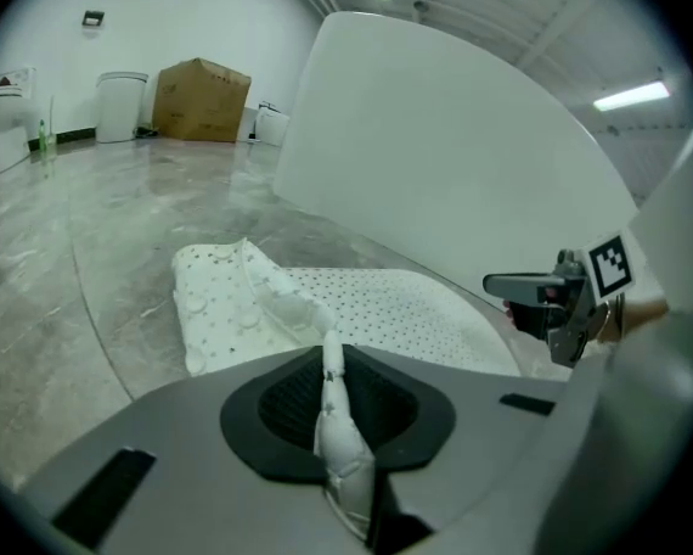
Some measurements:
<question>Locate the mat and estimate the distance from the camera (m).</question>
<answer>(371,301), 0.240 meters</answer>
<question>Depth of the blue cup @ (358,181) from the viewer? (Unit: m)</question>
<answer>not found</answer>
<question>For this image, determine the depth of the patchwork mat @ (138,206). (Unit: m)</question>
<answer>patchwork mat not visible</answer>
